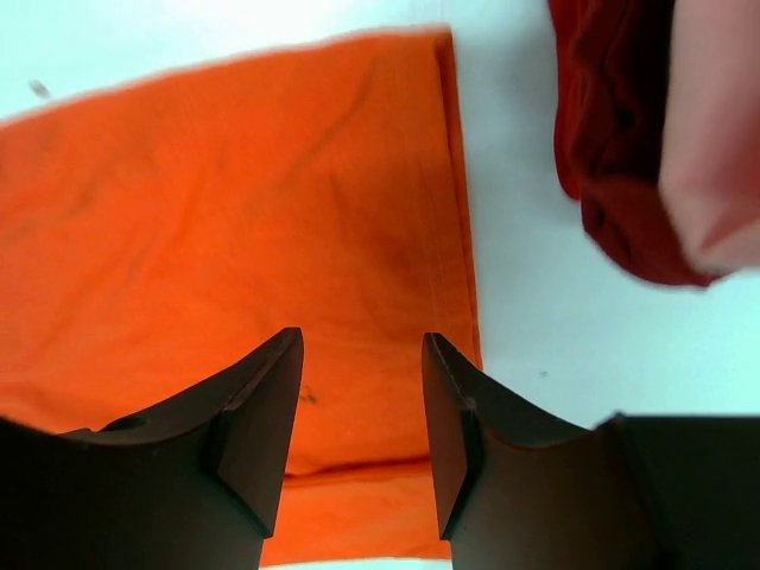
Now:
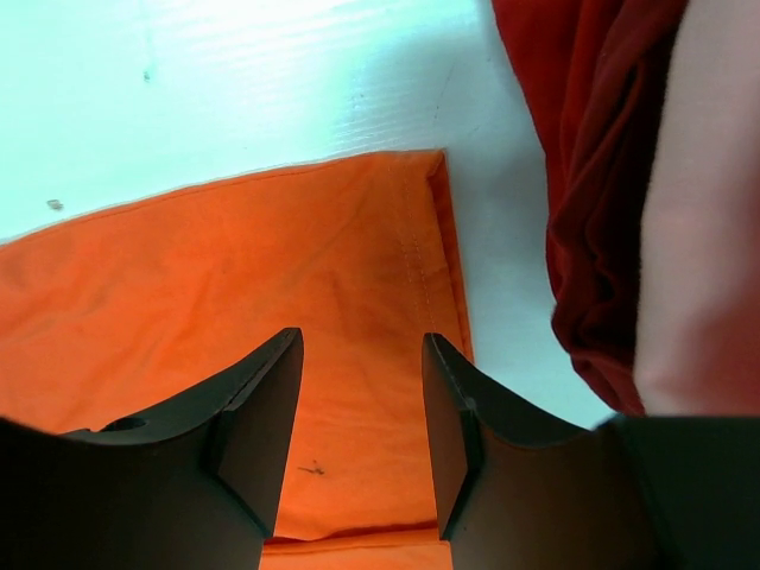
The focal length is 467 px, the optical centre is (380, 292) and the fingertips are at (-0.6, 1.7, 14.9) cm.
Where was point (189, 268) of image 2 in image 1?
[181, 163]
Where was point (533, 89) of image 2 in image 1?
out of view
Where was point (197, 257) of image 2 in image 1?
[190, 150]
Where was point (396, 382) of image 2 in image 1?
[394, 298]
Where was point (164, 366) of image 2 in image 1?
[154, 276]
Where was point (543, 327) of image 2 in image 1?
[550, 235]
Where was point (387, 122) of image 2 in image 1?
out of view
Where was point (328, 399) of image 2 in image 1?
[322, 316]
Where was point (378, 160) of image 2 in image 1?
[382, 39]
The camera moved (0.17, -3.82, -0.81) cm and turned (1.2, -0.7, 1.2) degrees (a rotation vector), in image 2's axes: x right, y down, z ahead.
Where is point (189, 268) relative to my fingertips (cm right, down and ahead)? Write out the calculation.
Same point in image 1: (181, 163)
Lens distortion: small
With the camera's turn undone = (181, 163) rotated by (-1.2, 0.7, -1.2) degrees = (186, 178)
Parallax in y = 178 − 268 = -90 px
Pixels from centre = 178 − 292 = -114 px
Depth = (focal length × move down − pixels from centre × move ahead) / parallax = (467 × (-3.82) − (-114) × (-0.81)) / (-90) = (-1783.94 − 92.34) / (-90) = -1876.28 / (-90) = 20.8 cm
Right of the camera = (x − centre x) × depth / focal length = (189 − 380) × 20.8 / 467 = -8.5 cm
Down from the camera = (y − centre y) × depth / focal length = (268 − 292) × 20.8 / 467 = -1.1 cm
From the fingertips = (right, down, depth) − fingertips = (-8.5, -1.1, 20.8) − (-0.6, 1.7, 14.9) = (-7.9, -2.8, 5.9) cm
Between the fingers? no
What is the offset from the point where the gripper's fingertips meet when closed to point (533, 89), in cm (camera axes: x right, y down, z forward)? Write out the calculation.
Same point in image 1: out of view, so can't triangulate
Estimated depth ≈ 14.9 cm
Right of the camera = (x − centre x) × depth / focal length = (533 − 380) × 14.9 / 467 = 4.9 cm
Down from the camera = (y − centre y) × depth / focal length = (89 − 292) × 14.9 / 467 = -6.5 cm
From the fingertips = (right, down, depth) − fingertips = (4.9, -6.5, 14.9) − (-0.6, 1.7, 14.9) = (5.5, -8.2, 0.0) cm
Between the fingers? no
